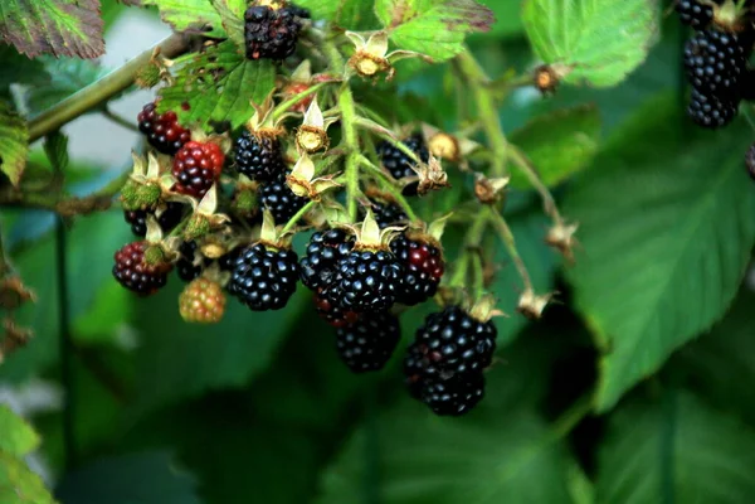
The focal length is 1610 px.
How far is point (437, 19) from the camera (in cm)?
40.4
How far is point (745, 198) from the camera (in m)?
0.514
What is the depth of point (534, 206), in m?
0.559
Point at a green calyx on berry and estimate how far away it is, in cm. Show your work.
Pixel: (373, 234)
Edge pixels: (335, 224), (403, 229)
Size in the image = sqrt((403 - 335)^2 + (229 - 224)^2) = 68 px
Real size ≈ 1.6 cm
Distance = focal length * real size / size in the image = 1610 * 1.6 / 68 = 37.9 cm
